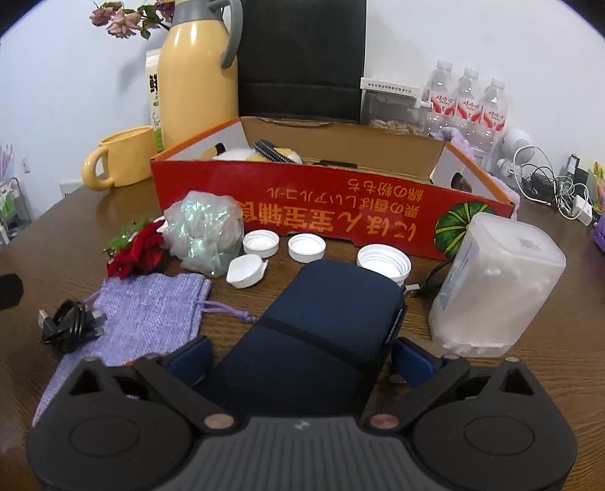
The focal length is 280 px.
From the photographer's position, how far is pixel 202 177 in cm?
21.8

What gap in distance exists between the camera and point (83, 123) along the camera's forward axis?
66.1cm

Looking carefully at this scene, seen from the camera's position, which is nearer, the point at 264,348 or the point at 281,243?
the point at 264,348

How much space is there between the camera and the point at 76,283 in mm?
190

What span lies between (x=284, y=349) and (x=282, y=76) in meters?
0.508

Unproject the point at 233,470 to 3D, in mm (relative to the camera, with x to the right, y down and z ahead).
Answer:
(-13, 36, 41)

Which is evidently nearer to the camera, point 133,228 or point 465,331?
point 465,331

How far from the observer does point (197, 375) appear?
0.112 metres

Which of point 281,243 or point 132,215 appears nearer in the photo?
point 281,243

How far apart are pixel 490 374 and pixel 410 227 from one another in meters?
0.161

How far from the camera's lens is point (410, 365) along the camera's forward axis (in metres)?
0.112

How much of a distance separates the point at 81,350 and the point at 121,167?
0.313 meters

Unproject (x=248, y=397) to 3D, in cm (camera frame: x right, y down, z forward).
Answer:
(-2.1, 4.8, 9.9)

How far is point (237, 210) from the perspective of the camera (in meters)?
0.198

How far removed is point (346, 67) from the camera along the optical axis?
15.39 inches

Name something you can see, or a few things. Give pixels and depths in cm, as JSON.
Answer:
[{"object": "red box", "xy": [340, 212], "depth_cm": 22.0}, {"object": "navy pouch", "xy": [321, 325], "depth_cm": 13.5}, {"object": "white caps", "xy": [384, 261], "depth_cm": 20.1}]

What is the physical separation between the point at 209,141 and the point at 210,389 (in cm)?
30.5

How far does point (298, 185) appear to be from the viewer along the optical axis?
0.210 metres
